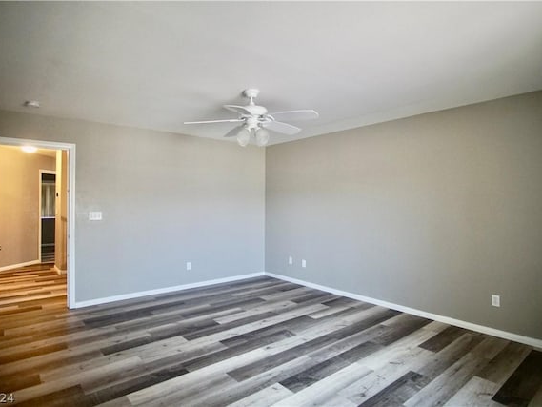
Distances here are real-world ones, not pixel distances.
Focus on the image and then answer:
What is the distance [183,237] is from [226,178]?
1.32 meters

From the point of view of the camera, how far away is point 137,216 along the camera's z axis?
4870 mm

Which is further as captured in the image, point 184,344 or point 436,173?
point 436,173

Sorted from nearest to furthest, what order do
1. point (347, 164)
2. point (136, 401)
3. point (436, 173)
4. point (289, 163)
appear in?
point (136, 401) < point (436, 173) < point (347, 164) < point (289, 163)

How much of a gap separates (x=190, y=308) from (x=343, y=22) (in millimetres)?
3779

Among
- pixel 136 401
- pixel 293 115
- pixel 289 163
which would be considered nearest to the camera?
pixel 136 401

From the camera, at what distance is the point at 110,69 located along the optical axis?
2.72 metres

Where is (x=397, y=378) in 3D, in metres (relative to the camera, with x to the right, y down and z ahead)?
(1.03, 1.43, 2.69)

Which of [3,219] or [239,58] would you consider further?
[3,219]

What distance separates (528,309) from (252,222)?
4206mm

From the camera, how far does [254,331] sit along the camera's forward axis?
3.61 metres

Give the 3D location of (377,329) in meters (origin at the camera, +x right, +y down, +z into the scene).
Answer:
(1.21, 1.43, 3.75)

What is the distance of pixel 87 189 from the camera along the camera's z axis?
4.42m

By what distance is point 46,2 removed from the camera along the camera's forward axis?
181cm

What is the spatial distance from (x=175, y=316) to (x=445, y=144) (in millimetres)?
3920

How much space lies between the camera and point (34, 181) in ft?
23.9

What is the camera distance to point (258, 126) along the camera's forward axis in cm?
332

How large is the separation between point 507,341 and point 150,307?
419 cm

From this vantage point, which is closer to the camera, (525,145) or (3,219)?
(525,145)

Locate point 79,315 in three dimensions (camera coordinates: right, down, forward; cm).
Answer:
(-243, 141, 404)

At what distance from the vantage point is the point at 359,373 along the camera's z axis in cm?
277

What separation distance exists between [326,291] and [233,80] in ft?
12.0

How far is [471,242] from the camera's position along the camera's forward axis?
3.76m
